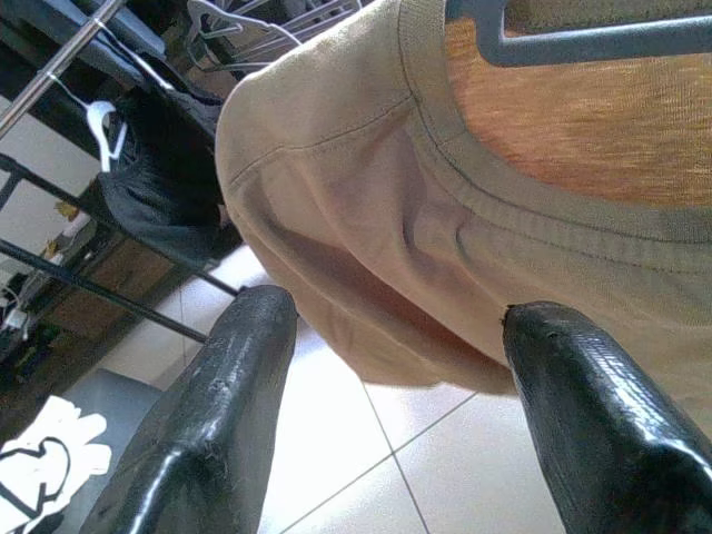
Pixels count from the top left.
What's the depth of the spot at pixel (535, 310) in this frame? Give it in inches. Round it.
4 inches
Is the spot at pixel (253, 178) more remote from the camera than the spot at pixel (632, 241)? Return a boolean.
true
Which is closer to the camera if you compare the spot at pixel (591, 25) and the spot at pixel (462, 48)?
the spot at pixel (591, 25)
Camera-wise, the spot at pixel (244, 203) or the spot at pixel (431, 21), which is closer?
the spot at pixel (431, 21)
